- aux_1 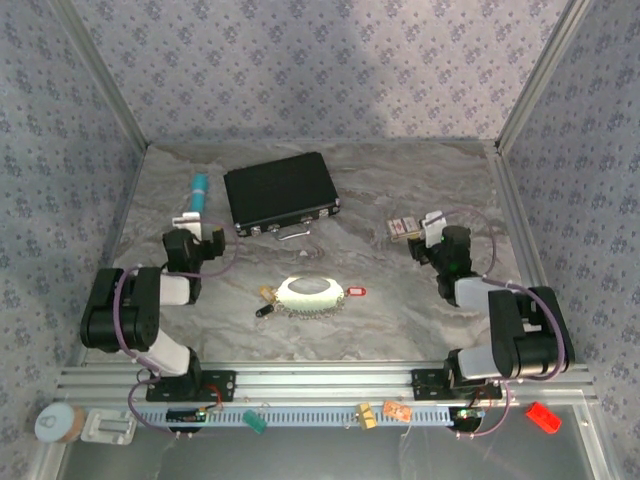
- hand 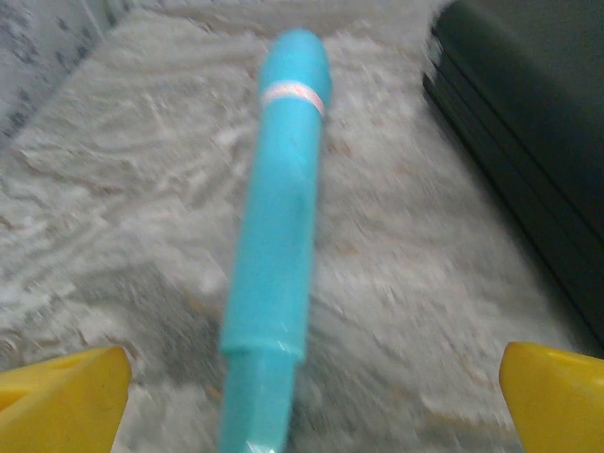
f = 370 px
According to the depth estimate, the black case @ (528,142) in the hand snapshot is 0.14 m from the camera.
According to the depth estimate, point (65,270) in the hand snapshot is 0.19 m from the camera.
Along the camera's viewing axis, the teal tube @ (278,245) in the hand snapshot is 0.15 m out.
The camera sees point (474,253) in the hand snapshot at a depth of 0.17 m.
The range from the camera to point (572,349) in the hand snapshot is 0.14 m.
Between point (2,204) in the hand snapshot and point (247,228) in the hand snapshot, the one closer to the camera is point (247,228) in the hand snapshot.
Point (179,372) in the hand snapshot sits 0.15 m from the camera.
